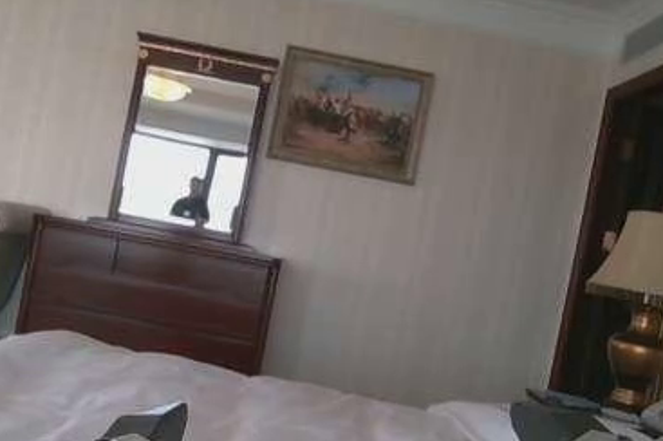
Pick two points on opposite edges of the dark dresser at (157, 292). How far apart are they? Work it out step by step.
True size ≈ 111.7 cm
Opposite edges: (29, 269), (270, 314)
Apparent size = √((270 − 29)² + (314 − 269)²) = 245 px
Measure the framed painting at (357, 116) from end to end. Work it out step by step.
True size ≈ 77.8 cm
Opposite edges: (277, 101), (422, 129)
Apparent size = √((422 − 277)² + (129 − 101)²) = 148 px
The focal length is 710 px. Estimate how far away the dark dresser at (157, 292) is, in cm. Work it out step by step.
Distance from the camera = focal length × true size / apparent size = 710 × 111.7 / 245 = 323.7 cm
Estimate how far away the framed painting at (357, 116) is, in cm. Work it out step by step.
Distance from the camera = focal length × true size / apparent size = 710 × 77.8 / 148 = 373.2 cm
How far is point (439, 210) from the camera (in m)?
3.779
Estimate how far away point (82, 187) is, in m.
3.680
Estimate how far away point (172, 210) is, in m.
3.697
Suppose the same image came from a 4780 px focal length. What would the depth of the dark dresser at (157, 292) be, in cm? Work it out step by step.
Distance from the camera = focal length × true size / apparent size = 4780 × 111.7 / 245 = 2179.3 cm
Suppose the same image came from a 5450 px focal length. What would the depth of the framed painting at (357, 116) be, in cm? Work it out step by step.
Distance from the camera = focal length × true size / apparent size = 5450 × 77.8 / 148 = 2864.9 cm
